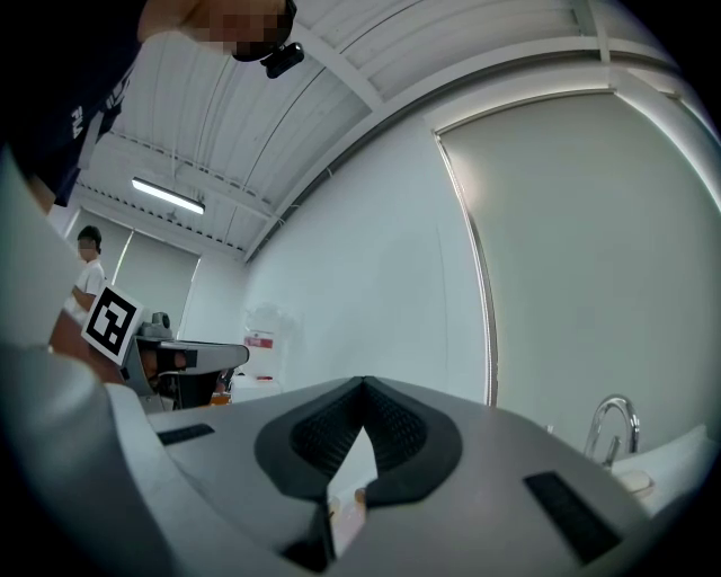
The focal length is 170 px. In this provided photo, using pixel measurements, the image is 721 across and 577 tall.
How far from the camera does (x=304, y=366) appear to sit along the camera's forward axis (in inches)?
34.02

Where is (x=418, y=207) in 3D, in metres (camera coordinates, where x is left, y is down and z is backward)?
(-0.233, -0.349, -0.654)

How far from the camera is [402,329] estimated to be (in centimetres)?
54.2

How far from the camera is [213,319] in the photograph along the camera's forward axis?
9.590ft

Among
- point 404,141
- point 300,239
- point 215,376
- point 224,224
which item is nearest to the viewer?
point 215,376

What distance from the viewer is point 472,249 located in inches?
18.21

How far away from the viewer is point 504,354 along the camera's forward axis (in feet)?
1.443

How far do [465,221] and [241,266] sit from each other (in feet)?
14.486

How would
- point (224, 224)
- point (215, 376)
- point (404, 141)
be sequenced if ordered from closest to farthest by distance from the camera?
1. point (215, 376)
2. point (404, 141)
3. point (224, 224)

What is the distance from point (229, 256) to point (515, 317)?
4.697 meters

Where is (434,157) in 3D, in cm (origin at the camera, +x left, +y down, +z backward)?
(-35.2, -66.3, -67.9)

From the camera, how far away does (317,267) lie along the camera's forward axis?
42.92 inches

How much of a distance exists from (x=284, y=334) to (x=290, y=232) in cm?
130.4

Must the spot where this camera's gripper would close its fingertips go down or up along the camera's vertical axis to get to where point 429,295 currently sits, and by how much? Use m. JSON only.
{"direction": "up", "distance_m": 0.039}

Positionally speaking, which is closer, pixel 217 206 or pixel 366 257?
pixel 366 257

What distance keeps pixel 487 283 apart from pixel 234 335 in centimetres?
395.3

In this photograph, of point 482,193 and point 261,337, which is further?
point 261,337

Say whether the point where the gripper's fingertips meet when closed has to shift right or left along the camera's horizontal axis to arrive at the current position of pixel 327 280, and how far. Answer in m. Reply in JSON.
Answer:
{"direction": "left", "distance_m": 0.195}

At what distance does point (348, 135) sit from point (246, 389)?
6.650 feet

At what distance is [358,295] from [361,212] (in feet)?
1.710

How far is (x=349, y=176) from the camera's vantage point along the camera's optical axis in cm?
125.3

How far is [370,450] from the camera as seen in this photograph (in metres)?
0.462

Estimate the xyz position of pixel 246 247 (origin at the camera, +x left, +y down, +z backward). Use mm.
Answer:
(2652, -1003, -3382)

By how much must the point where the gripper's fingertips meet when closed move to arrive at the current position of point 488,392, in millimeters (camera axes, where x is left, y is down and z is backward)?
(-347, 222, -254)

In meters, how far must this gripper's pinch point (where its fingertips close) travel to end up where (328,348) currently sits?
0.714

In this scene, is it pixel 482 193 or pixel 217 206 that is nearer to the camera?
pixel 482 193

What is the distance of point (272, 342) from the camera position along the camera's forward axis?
1008 millimetres
